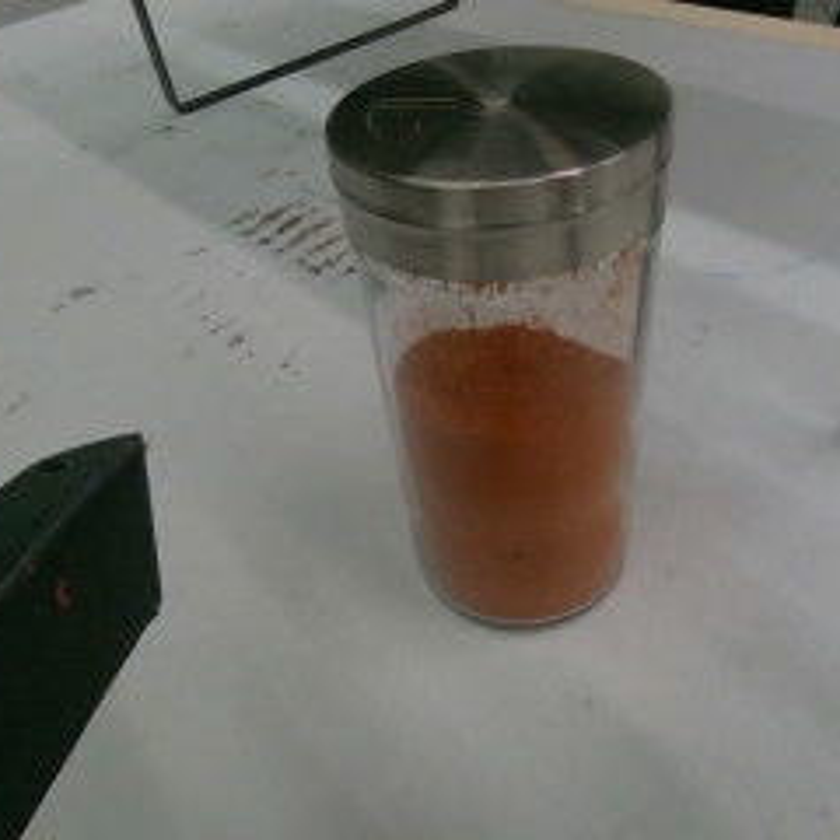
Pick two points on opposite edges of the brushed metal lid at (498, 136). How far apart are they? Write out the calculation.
True span: about 4.4 cm
Edges: (331, 151), (669, 122)
Apparent span = sqrt((669 - 331)^2 + (151 - 122)^2) = 339 px
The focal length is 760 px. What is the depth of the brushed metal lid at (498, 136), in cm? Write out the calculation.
Depth = focal length * true span / apparent span = 760 * 4.4 / 339 = 9.9 cm
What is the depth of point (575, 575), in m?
0.15
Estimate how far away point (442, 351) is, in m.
0.11
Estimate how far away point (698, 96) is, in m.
0.34
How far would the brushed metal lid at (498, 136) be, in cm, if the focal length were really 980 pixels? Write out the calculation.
Depth = focal length * true span / apparent span = 980 * 4.4 / 339 = 12.7 cm
